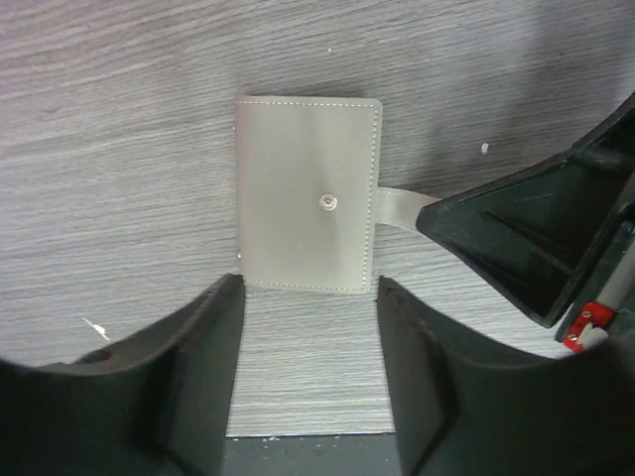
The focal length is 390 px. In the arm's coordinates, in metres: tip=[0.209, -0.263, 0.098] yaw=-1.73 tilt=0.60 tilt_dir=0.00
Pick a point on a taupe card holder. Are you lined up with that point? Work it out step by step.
Taupe card holder: pixel (312, 202)
Where the gripper would land if lowered vertically: (324, 238)
Error right in the image ~ -0.006 m
Error up in the image ~ 0.019 m
Image right, in the arm's axes = (cos(yaw), sin(yaw)) = (cos(-1.73), sin(-1.73)) = (-0.159, -0.987)
Image up, in the arm's axes = (-sin(yaw), cos(yaw)) = (0.987, -0.159)
Move = error right * image right + error up * image up = -0.006 * (-0.159, -0.987) + 0.019 * (0.987, -0.159) = (0.020, 0.003) m
Goal = tip + move = (0.209, -0.263) + (0.020, 0.003) = (0.229, -0.260) m
Length of the move = sqrt(0.020**2 + 0.003**2) = 0.02022 m
Lined up (within 0.02 m)? 0.02022 >= 0.02, so no
